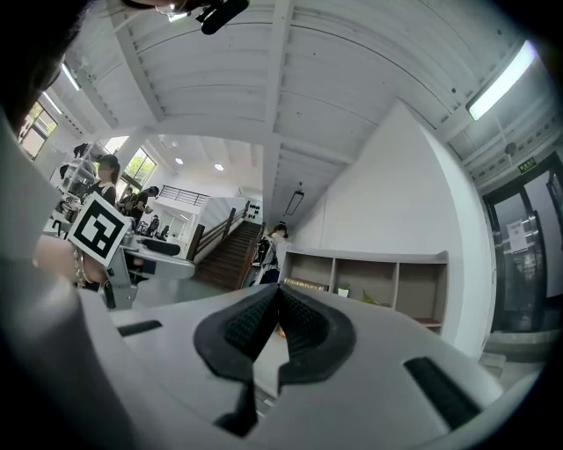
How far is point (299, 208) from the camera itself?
3.824 metres

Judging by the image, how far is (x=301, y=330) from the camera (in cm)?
7.7

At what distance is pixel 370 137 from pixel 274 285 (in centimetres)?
203.7

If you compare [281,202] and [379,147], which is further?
[281,202]

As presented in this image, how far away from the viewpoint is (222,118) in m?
1.524

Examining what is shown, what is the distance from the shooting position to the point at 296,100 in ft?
3.980

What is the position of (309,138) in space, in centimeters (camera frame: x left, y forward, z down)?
(-37.7, 166.3, -116.8)

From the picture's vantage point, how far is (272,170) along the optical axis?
7.584 feet

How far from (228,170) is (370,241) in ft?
19.093

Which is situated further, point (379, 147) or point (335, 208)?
point (335, 208)

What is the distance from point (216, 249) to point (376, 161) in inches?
177.34

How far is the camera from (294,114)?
4.558 feet

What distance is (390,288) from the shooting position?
1.725 ft

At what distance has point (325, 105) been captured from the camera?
1.188 m

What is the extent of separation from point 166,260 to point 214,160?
19.780 ft

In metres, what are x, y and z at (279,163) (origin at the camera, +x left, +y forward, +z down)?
(0.058, 2.330, -1.064)

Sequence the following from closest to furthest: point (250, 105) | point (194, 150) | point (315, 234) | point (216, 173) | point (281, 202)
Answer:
point (250, 105), point (315, 234), point (281, 202), point (194, 150), point (216, 173)
